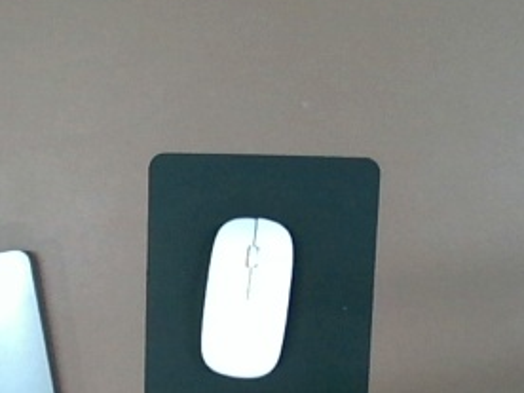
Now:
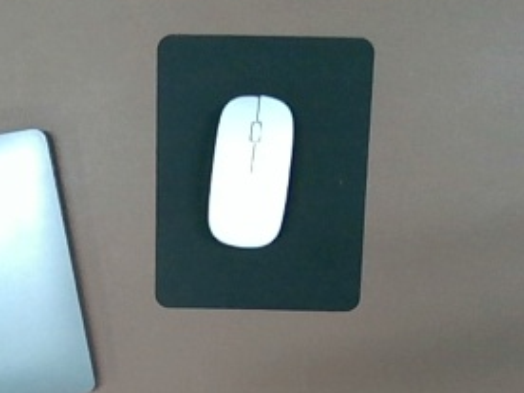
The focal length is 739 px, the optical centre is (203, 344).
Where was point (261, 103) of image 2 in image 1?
[258, 226]
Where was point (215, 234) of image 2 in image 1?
[209, 363]
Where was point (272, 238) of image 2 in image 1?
[270, 368]
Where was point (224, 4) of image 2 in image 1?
[221, 123]
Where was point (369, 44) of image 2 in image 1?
[375, 165]
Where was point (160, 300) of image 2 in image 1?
out of view
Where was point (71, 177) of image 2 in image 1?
[55, 300]
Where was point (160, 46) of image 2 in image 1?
[152, 164]
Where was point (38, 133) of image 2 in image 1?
[22, 255]
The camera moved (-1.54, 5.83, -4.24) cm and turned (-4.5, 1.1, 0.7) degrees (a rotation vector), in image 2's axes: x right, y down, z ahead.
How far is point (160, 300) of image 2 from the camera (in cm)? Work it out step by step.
Match in image 1: out of view, so can't triangulate
Depth ≈ 59.7 cm
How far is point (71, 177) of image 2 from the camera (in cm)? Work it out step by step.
Match in image 1: (55, 300)
Lens distortion: small
Without the rotation = (55, 300) rotated by (4.5, -1.1, -0.7) degrees = (38, 243)
Disparity in y = 243 - 177 = 66 px
Pixels from centre = 243 - 344 = -101 px
Depth = (focal length * move down - pixels from centre * move ahead) / disparity = (739 * 5.83 - (-101) * (-4.24)) / 66 = (4308.37 - 428.24) / 66 = 3880.13 / 66 = 58.8 cm
